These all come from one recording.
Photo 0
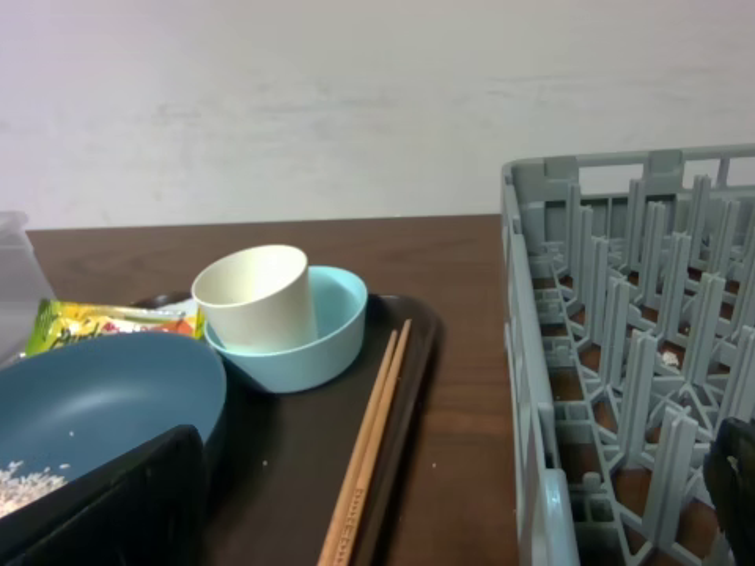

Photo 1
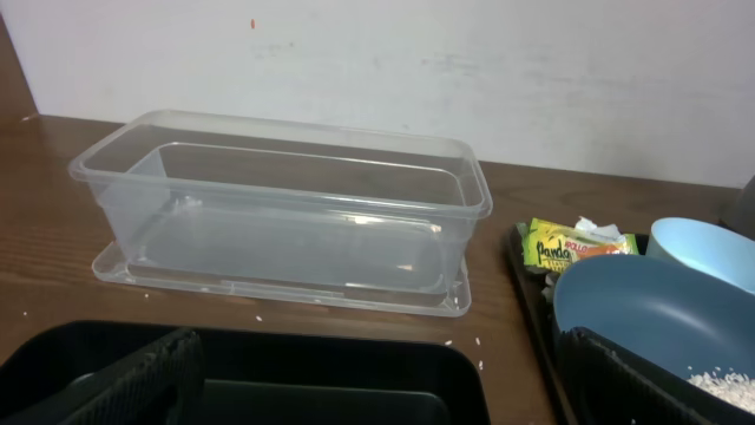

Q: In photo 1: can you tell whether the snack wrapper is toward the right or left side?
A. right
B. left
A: A
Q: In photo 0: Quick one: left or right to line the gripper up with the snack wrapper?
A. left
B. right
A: A
